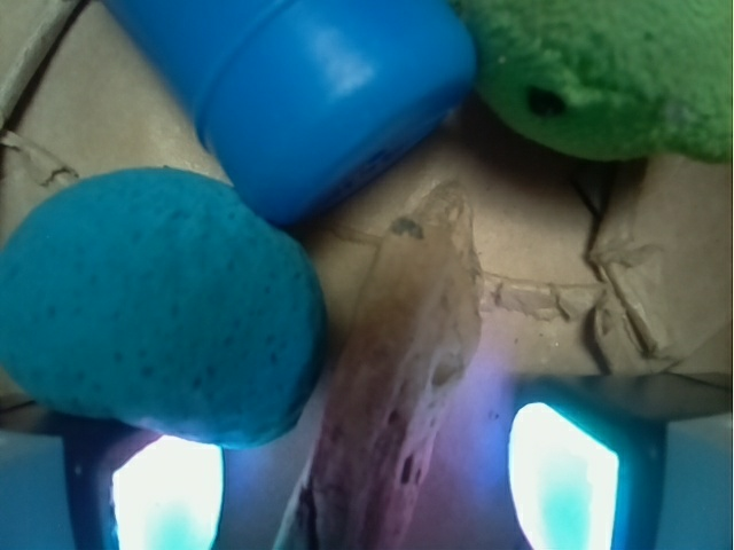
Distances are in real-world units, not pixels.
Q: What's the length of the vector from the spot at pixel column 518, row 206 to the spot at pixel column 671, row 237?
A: 28mm
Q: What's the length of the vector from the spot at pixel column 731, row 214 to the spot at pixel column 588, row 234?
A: 29mm
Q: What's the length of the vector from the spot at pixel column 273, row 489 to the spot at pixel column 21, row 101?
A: 80mm
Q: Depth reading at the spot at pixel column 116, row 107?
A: 60mm
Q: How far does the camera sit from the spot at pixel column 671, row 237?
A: 61mm
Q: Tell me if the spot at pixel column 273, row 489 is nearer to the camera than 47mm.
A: no
